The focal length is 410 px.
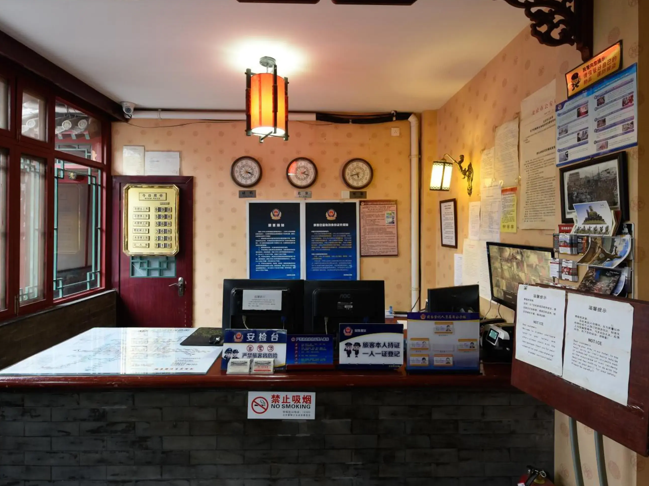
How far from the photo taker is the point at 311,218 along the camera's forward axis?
15.3 feet

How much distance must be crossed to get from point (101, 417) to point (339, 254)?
307 centimetres

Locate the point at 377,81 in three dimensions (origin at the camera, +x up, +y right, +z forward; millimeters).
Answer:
(1457, 473, 3660)

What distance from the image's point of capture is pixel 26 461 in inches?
76.6

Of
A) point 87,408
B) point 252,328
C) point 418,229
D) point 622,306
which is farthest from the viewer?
point 418,229

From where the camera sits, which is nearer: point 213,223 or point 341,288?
point 341,288

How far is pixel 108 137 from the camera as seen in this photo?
14.9 ft

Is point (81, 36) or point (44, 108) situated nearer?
point (81, 36)

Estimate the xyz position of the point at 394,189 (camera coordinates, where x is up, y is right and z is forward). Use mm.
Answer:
(614, 797, 4681)

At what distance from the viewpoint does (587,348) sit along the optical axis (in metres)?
1.41

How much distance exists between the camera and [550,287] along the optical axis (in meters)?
1.59

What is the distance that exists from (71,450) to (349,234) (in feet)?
10.8

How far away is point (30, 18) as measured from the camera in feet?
8.43

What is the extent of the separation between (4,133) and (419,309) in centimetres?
413

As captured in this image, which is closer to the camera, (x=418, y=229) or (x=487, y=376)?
(x=487, y=376)

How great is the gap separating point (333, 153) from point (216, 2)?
246cm

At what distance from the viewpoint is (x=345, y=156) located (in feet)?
15.3

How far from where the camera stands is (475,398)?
201 centimetres

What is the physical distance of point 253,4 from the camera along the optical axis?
238cm

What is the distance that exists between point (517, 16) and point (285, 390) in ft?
8.52

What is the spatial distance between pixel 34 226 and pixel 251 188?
208cm

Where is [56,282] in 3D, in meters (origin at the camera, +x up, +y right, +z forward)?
(-0.36, -2.46, 3.73)

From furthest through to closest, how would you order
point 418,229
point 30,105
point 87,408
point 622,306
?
point 418,229, point 30,105, point 87,408, point 622,306
